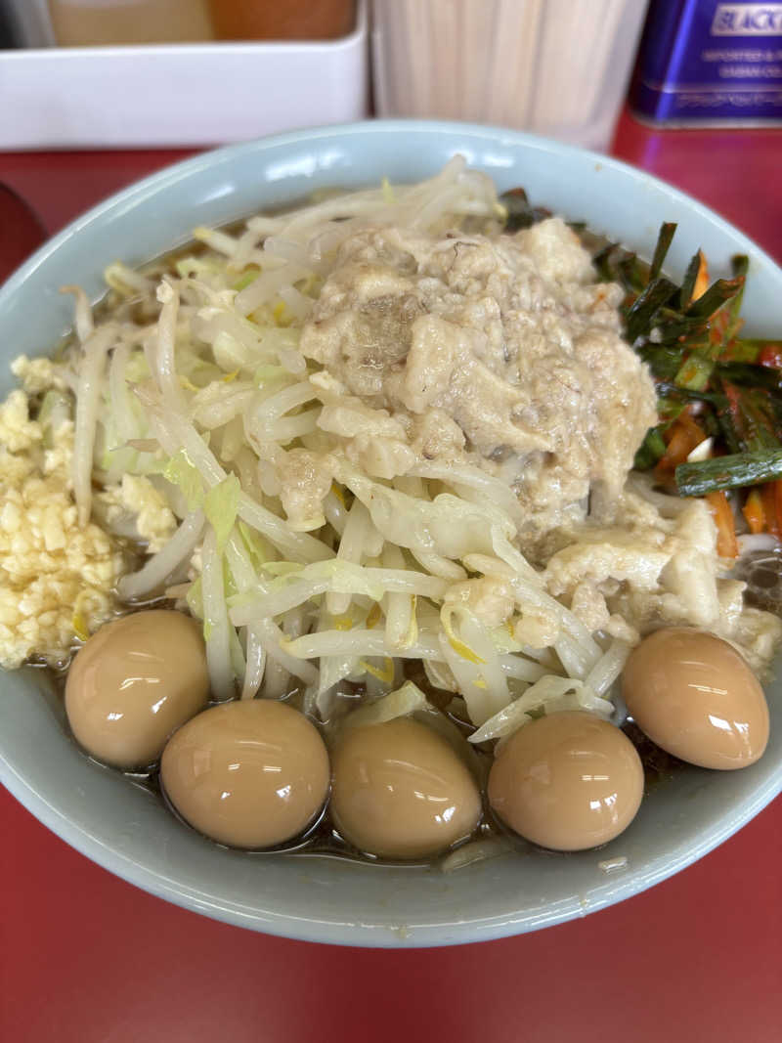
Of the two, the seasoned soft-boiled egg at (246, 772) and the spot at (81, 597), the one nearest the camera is the seasoned soft-boiled egg at (246, 772).
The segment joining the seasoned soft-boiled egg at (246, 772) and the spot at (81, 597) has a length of 61 mm.
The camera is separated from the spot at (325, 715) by 215 mm.
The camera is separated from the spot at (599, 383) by 224 mm.
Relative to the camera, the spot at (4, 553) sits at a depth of 220 mm.
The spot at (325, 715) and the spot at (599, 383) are 94 mm apart.
